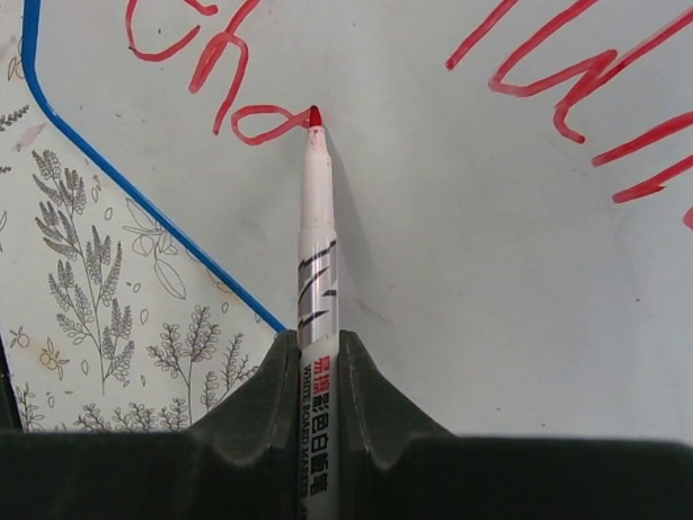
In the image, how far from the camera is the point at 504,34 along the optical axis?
0.11 metres

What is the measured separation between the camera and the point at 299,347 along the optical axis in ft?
0.40

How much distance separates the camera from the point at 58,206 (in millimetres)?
221

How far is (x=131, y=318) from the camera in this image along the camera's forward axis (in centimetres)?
22.4

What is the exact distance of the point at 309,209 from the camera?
0.429 ft

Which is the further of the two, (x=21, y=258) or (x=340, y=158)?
(x=21, y=258)

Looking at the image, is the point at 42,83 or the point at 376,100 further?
the point at 42,83

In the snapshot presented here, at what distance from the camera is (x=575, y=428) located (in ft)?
0.53

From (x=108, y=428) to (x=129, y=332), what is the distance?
4.6cm

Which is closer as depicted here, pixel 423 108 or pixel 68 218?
pixel 423 108

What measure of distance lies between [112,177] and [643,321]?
19.8 centimetres

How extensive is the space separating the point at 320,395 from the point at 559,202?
71 millimetres

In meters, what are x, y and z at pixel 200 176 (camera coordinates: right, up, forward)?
(-0.050, 0.029, 0.176)

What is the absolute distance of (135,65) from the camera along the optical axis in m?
0.16

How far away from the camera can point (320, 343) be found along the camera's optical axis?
121 millimetres

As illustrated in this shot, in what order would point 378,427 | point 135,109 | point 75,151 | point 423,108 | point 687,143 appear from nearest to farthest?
point 378,427
point 687,143
point 423,108
point 135,109
point 75,151

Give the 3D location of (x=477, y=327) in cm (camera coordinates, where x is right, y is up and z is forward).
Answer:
(3.9, -2.0, 15.6)

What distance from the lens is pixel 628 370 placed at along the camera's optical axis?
141 mm

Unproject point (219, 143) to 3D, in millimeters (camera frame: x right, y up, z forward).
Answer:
(-40, 37, 162)

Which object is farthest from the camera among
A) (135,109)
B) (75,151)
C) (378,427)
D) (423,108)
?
(75,151)

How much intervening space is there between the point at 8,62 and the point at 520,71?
21.7 centimetres

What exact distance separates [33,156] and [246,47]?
0.14 m
